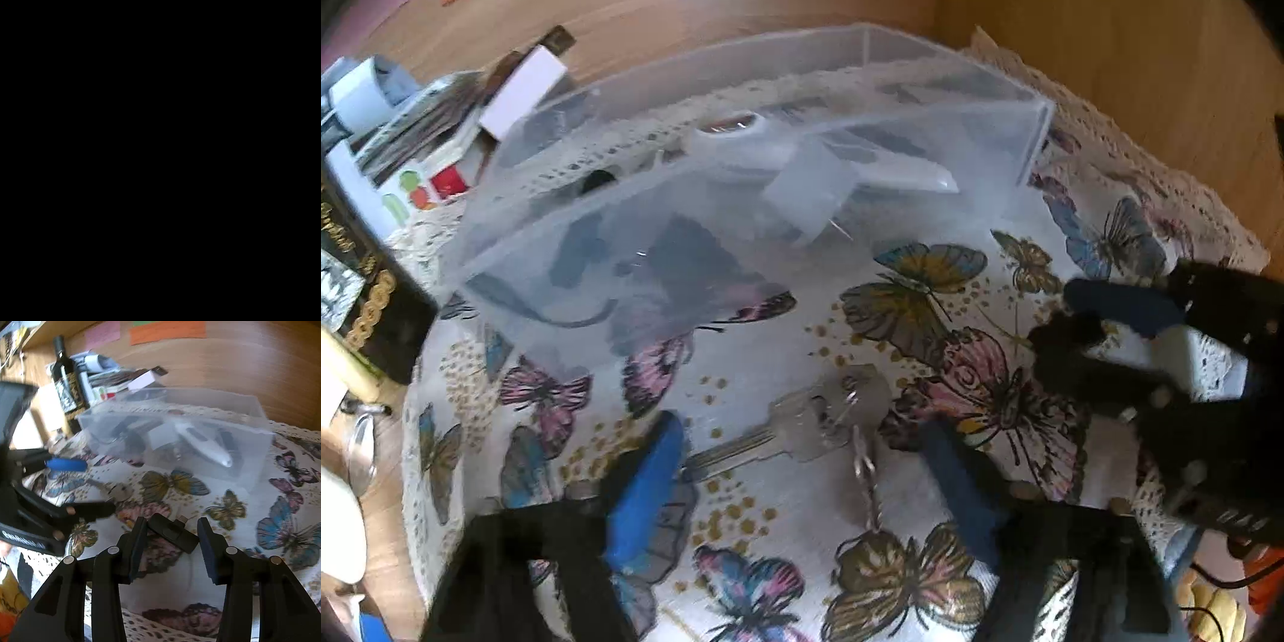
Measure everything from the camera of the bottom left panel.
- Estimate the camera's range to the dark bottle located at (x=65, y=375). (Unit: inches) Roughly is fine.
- 9 in, roughly.
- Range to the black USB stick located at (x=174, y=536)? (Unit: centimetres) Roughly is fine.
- I'd estimate 11 cm.
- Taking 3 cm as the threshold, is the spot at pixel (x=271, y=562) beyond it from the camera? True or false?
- true
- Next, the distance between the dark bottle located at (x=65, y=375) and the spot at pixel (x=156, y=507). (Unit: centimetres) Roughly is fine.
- Best guess: 35 cm.
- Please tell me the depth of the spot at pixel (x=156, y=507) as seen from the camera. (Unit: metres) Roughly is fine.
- 0.15 m from the camera.
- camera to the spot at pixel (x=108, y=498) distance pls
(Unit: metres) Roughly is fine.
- Its depth is about 0.17 m.
